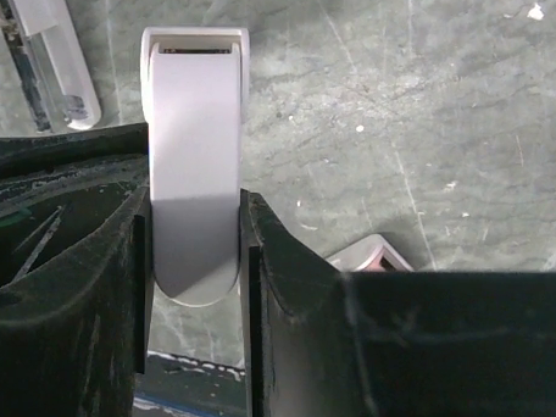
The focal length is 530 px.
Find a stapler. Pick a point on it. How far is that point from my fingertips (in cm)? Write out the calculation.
Where the fingertips would meet: at (202, 199), depth: about 14.9 cm
Stapler: at (194, 87), depth: about 12.7 cm
Ahead = object depth - fingertip depth = 12.7 - 14.9 = -2.2 cm
Right of the fingertips: about -0.1 cm
Down from the fingertips: about -3.0 cm
Distance = sqrt(ahead^2 + right^2 + down^2) = sqrt((-2.2)^2 + (-0.1)^2 + (-3.0)^2) = 3.7 cm
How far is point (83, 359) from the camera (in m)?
0.067
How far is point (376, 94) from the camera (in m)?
0.217
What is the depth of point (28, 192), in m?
0.165
